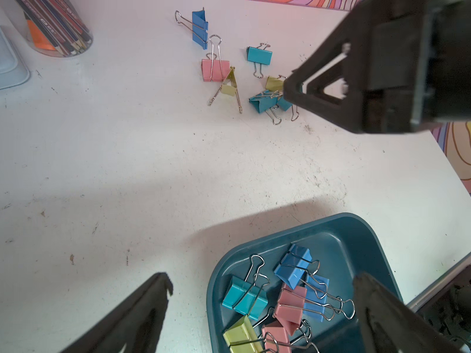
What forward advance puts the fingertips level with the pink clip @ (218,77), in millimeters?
approximately 351 mm

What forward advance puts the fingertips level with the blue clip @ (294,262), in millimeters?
approximately 139 mm

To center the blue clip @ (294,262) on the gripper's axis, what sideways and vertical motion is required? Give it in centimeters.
right: 5.2 cm, then down: 15.1 cm

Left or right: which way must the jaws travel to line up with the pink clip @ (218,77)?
left

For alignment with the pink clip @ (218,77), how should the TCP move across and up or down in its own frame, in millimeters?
left: 78 mm, then up: 70 mm

